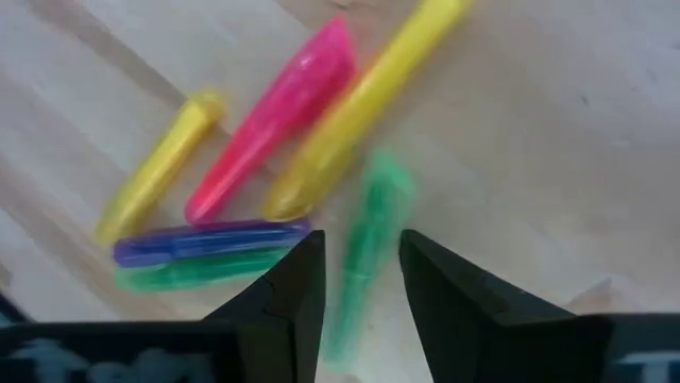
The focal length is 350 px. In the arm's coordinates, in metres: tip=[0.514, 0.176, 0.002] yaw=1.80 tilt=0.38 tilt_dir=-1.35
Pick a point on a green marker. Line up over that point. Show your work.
Green marker: at (367, 239)
Going straight down, the gripper lands at: (374, 245)
Gap right in the image ≈ -0.002 m
Gap up in the image ≈ 0.001 m
Image right, in the arm's axes = (cos(yaw), sin(yaw)) = (cos(1.80), sin(1.80)) = (-0.227, 0.974)
Image up, in the arm's axes = (-sin(yaw), cos(yaw)) = (-0.974, -0.227)
Move = gap right × image right + gap up × image up = -0.002 × (-0.227, 0.974) + 0.001 × (-0.974, -0.227) = (-0.001, -0.002) m
Target = tip + move = (0.514, 0.176) + (-0.001, -0.002) = (0.513, 0.174) m
Length of the move = √((-0.001)² + (-0.002)²) = 0.002 m
Lined up already (within 0.02 m)? 0.002 < 0.02, so yes
